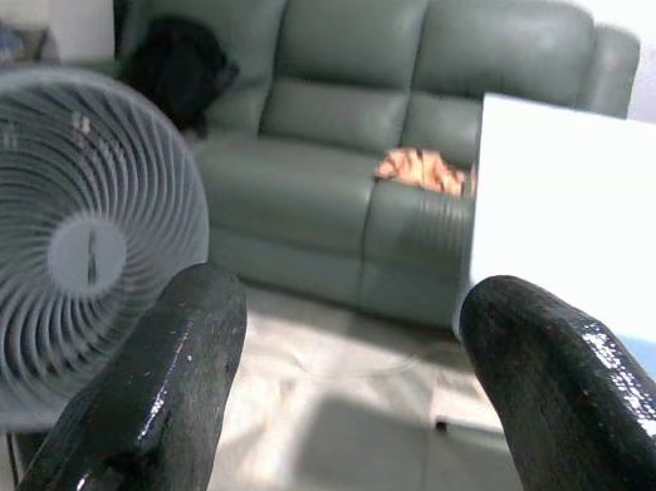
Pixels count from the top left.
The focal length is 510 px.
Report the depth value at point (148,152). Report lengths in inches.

It's about 15.9 in away.

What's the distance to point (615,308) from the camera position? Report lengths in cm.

The camera is 33.2 cm from point (615,308).

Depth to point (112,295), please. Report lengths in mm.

I'd estimate 401 mm.

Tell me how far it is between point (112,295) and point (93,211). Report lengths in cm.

It comes to 7.2 cm.

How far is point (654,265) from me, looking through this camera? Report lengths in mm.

About 402 mm.

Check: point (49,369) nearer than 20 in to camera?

Yes

